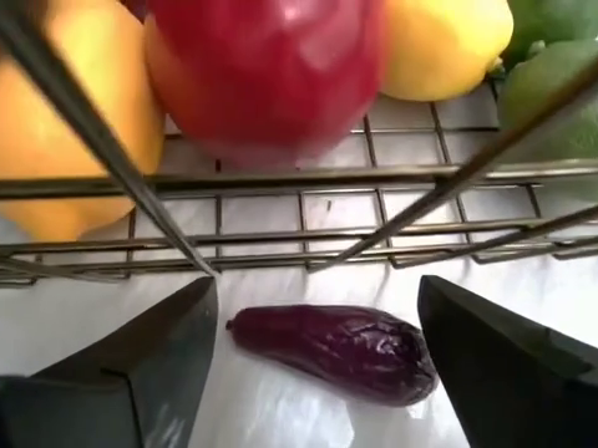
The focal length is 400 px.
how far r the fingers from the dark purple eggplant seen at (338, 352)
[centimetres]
1.8 cm
